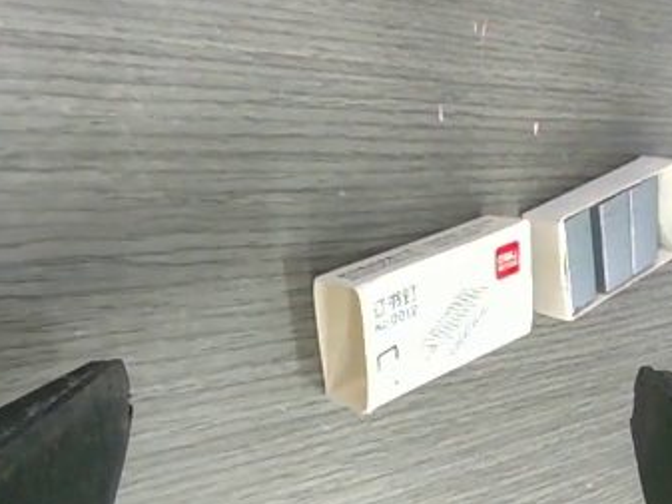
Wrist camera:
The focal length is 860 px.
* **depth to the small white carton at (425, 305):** 19 cm
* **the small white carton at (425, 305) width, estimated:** 3 cm
